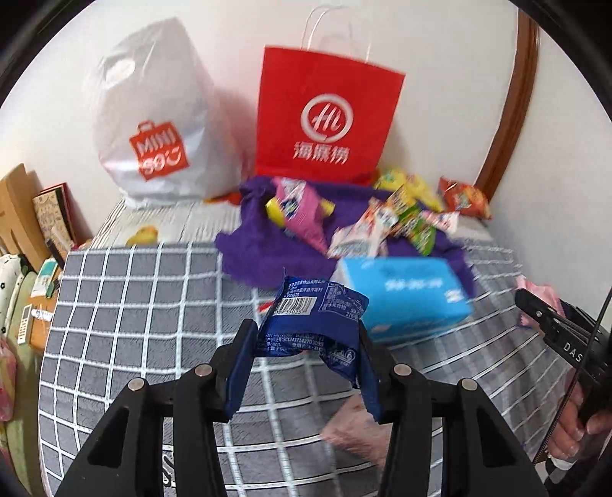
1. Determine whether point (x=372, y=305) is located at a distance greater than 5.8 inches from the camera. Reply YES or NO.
YES.
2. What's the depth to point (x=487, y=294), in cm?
31.8 centimeters.
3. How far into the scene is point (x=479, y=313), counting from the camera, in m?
0.289 meters.
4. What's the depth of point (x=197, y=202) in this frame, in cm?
37.6 centimeters.
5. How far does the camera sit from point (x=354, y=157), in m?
0.383 meters.
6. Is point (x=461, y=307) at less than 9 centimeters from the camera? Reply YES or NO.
NO.
